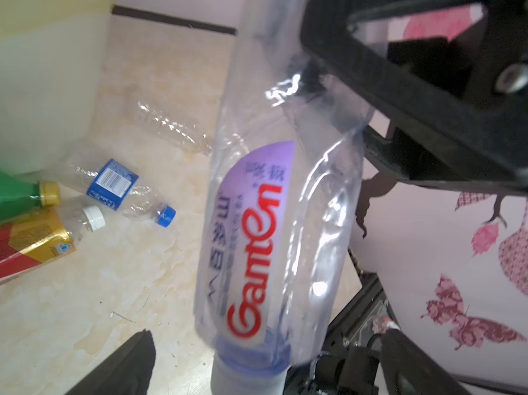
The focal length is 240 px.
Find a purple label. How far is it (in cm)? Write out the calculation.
Pixel: (243, 234)
Edges: (206, 234), (278, 245)
Size in the image = √((278 - 206)² + (245 - 234)²) = 73 px
True size ≈ 2.6 cm
Depth = focal length · true size / size in the image = 240 · 2.6 / 73 = 8.5 cm
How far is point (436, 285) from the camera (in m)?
0.589
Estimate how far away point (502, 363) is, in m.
0.532
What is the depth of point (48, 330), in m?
0.291
